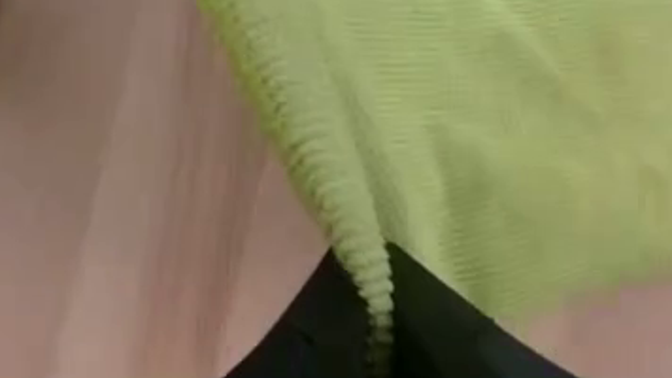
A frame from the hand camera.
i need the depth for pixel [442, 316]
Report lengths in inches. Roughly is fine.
3
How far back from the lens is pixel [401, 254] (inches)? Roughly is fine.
4
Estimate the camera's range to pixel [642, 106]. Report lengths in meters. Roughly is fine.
0.17
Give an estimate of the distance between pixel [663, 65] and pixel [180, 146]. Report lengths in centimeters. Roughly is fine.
14
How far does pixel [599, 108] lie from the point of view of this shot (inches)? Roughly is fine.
7
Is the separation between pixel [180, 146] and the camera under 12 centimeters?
No.
